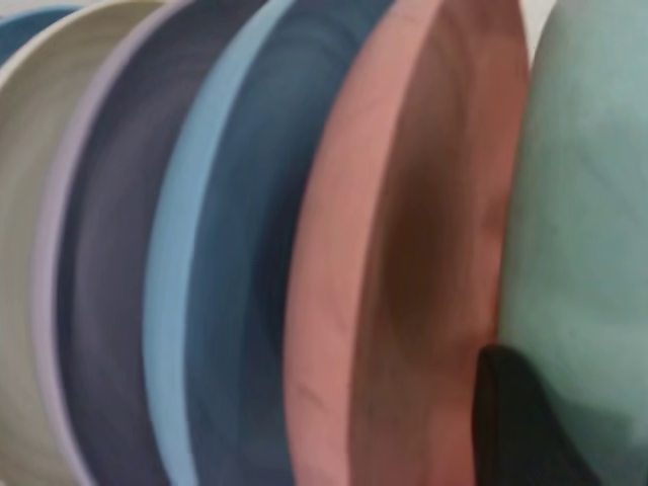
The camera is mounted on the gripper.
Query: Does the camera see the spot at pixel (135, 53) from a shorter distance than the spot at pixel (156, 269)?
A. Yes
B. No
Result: B
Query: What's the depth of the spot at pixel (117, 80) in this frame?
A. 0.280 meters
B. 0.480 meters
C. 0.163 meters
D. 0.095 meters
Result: C
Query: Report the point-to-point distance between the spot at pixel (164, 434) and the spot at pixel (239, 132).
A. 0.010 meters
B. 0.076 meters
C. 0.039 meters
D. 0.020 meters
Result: B
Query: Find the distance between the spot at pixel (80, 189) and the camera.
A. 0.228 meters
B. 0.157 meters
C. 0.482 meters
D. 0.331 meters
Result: B
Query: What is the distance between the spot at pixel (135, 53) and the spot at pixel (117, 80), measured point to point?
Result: 0.010 meters
